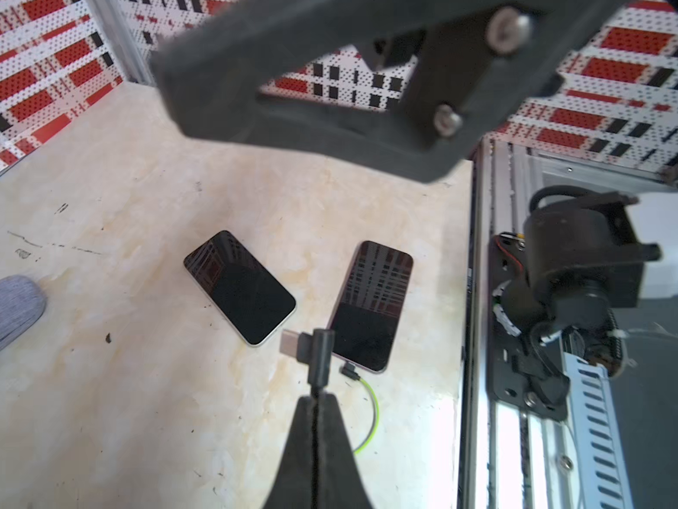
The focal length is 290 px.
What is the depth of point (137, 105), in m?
0.567
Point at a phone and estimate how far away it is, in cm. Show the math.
Pixel: (256, 304)
Edge pixels: (216, 306), (261, 264)
Apparent size = sqrt((261 - 216)^2 + (306 - 264)^2) = 62 px
Actual size ≈ 7.0 cm
Distance = focal length * actual size / apparent size = 290 * 7.0 / 62 = 32.7 cm
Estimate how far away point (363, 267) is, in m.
0.370
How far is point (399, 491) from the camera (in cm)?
25.7
